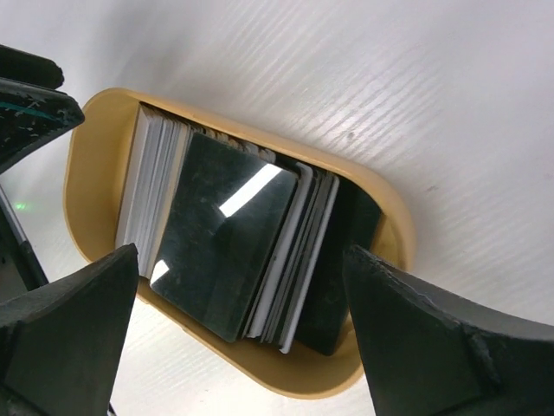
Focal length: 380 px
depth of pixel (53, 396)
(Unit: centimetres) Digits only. 7.9
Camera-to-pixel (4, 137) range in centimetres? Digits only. 14.4
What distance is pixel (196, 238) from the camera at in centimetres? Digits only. 17.5
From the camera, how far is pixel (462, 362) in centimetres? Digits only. 7.2
